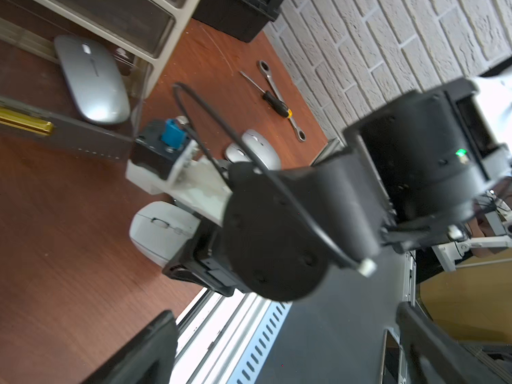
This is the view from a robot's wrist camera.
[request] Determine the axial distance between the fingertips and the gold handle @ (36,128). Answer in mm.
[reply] 151
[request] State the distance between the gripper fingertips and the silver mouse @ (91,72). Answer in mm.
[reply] 342
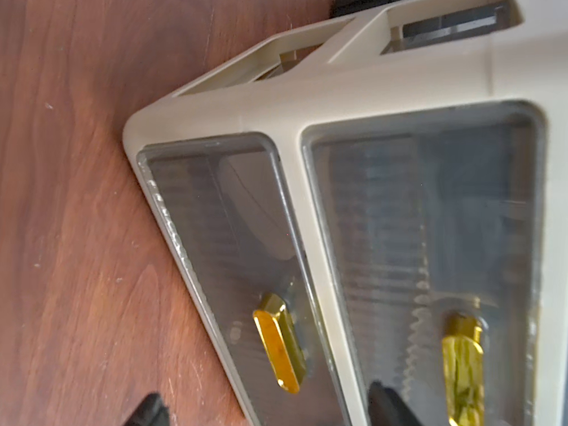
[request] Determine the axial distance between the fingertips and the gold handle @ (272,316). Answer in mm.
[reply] 58
